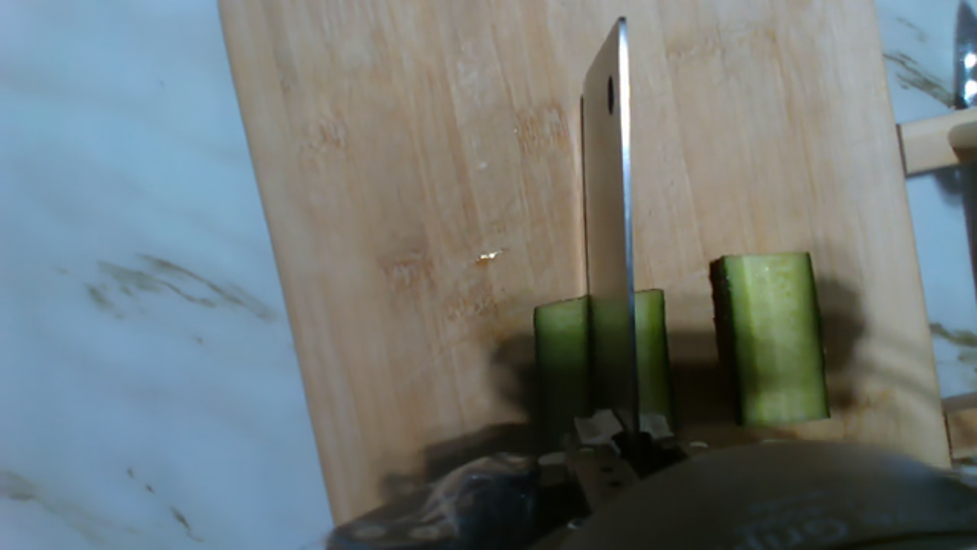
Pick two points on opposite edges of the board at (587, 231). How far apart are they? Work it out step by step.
True size ≈ 23.4 cm
Edges: (277, 262), (906, 201)
Apparent size = sqrt((906 - 277)^2 + (262 - 201)^2) = 632 px
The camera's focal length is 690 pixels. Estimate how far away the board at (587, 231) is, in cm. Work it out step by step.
Distance = focal length * true size / apparent size = 690 * 23.4 / 632 = 25.5 cm
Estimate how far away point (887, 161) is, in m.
0.255
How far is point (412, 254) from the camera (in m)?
0.259
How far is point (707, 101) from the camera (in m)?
0.254
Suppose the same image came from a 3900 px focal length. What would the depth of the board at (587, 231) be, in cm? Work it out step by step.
Distance = focal length * true size / apparent size = 3900 * 23.4 / 632 = 144.4 cm
